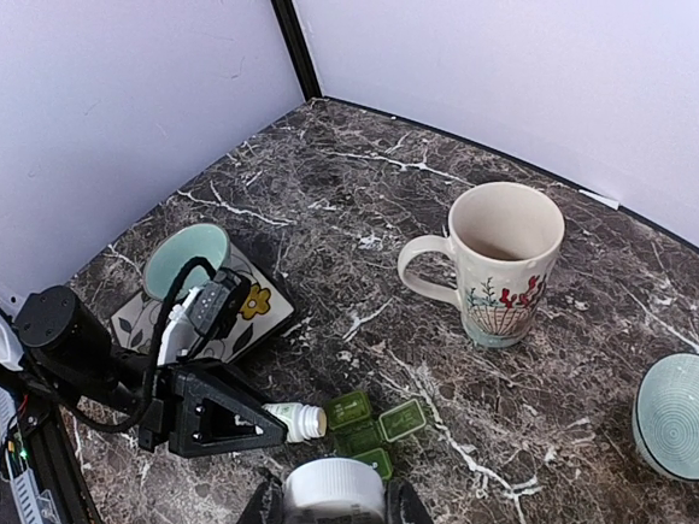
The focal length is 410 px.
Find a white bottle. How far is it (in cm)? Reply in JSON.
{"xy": [304, 421], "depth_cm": 28.1}
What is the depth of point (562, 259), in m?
0.421
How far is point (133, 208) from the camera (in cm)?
72.0
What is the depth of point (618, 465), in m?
0.278
